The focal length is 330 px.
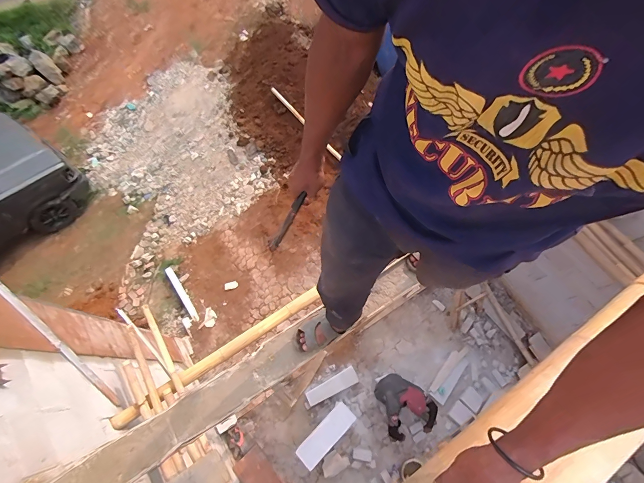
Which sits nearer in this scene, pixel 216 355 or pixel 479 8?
pixel 479 8

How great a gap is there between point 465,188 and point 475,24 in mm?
147

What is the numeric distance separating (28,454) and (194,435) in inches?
36.65

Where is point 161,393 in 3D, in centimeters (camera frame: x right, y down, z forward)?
(-100.6, 95.4, 207.4)

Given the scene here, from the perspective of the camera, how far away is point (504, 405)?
525mm

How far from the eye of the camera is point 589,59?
0.583 feet

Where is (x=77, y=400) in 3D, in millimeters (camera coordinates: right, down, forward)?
(-1408, 913, 1900)

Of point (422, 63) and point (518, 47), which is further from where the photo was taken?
point (422, 63)

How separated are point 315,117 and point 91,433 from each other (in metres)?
2.279

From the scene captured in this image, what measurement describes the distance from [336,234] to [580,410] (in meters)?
0.424

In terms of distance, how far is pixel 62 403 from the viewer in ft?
5.787

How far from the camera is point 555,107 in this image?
0.215 m

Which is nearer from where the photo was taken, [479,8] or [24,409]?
[479,8]

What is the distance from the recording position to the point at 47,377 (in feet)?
5.768

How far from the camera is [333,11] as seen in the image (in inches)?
12.53

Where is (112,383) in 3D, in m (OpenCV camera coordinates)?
(-1.422, 0.964, 2.238)

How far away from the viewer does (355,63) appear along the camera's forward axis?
0.413 m

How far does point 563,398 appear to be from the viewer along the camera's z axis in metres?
0.331

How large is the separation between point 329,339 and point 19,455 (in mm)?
1414

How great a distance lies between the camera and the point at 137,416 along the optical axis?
2.057 m

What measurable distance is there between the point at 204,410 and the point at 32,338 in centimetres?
135.0

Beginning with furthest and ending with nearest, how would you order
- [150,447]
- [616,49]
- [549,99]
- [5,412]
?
[5,412]
[150,447]
[549,99]
[616,49]

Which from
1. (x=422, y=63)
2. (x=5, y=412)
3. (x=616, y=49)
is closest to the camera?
(x=616, y=49)
